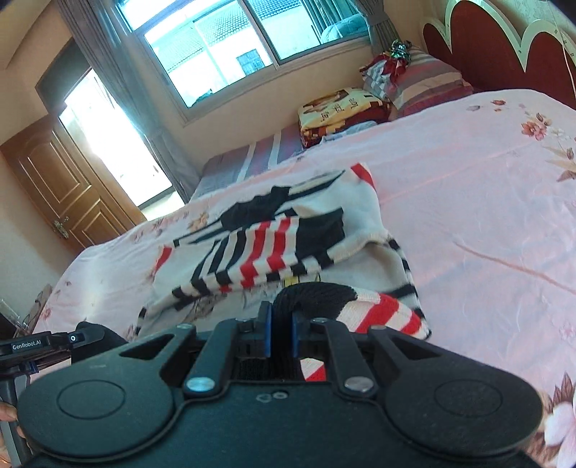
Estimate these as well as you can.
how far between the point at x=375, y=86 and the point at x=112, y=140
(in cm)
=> 278.9 cm.
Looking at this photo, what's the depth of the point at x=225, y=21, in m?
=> 1.563 m.
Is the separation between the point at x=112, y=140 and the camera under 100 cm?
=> No.
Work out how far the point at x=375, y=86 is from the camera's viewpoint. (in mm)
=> 1278 mm.
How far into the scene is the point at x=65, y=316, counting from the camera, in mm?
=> 613 mm.
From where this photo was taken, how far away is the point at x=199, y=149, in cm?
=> 201.8 cm.
